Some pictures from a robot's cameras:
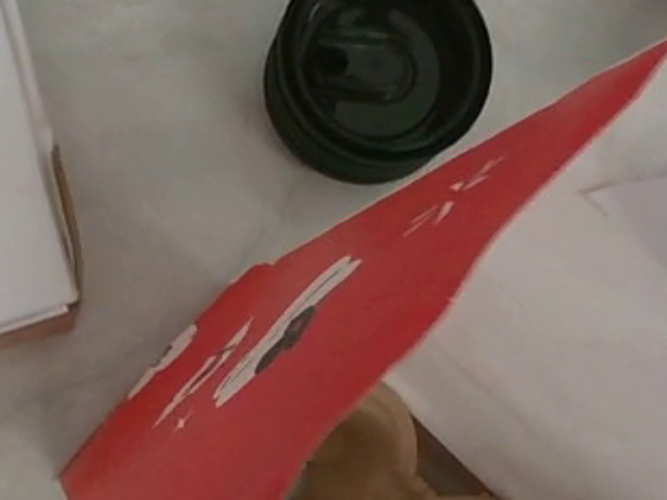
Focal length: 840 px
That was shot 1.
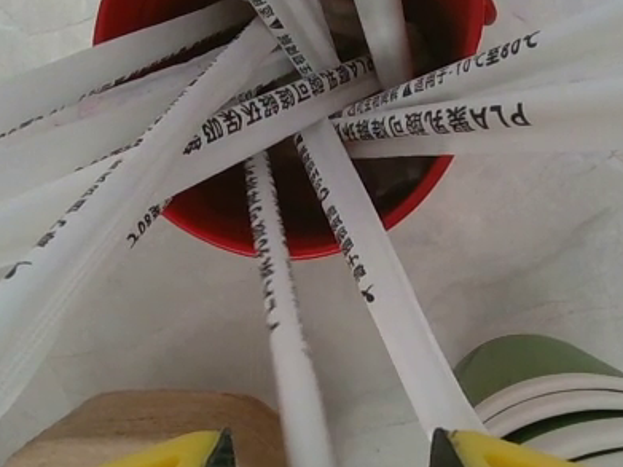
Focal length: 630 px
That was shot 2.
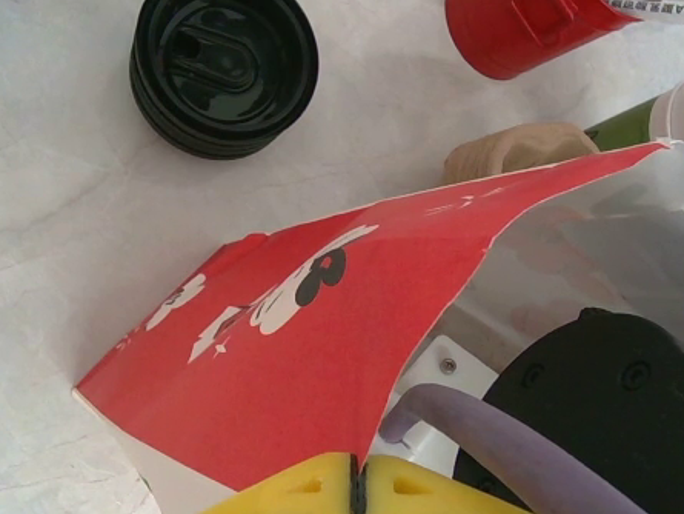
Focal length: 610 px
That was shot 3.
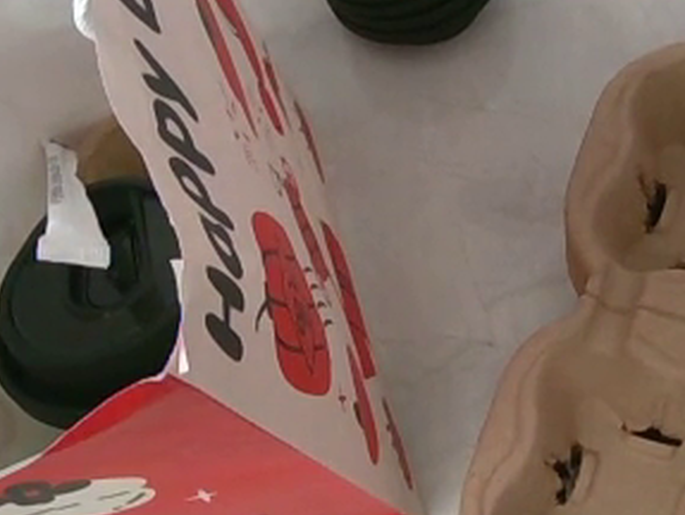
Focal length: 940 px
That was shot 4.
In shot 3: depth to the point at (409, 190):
41.3 cm
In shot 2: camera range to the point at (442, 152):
13.6 cm
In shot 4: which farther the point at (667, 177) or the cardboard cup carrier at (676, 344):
the point at (667, 177)
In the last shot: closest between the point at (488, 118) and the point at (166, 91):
the point at (166, 91)
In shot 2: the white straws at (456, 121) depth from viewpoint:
12.8 cm
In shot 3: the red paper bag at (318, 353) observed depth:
12.2 cm
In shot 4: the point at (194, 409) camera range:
15.8 cm
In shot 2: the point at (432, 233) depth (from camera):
25.6 cm
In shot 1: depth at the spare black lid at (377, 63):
36.2 cm
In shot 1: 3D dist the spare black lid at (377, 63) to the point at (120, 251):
13.5 cm
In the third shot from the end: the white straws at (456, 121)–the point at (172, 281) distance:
17.7 cm
